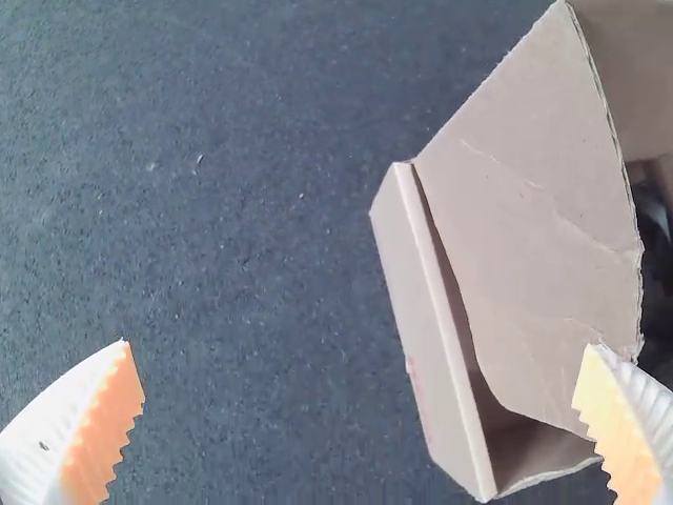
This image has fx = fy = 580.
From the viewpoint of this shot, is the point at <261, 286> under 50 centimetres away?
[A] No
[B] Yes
[B] Yes
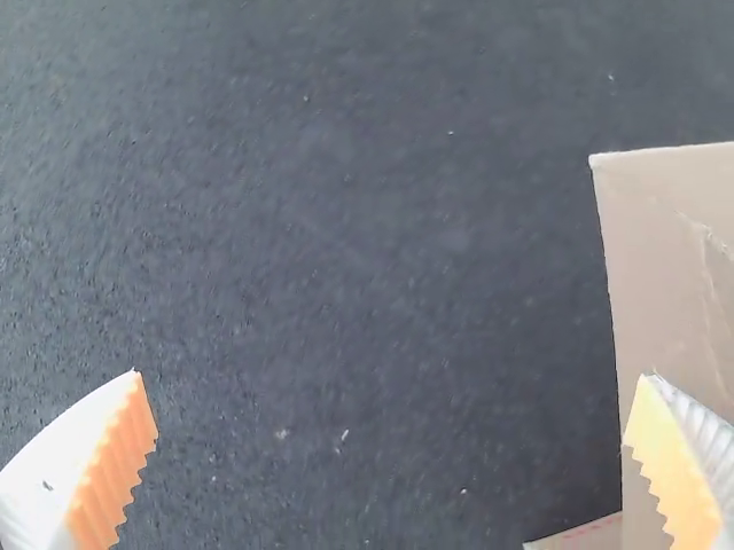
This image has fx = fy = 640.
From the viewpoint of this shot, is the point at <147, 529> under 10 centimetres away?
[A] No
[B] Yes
[A] No
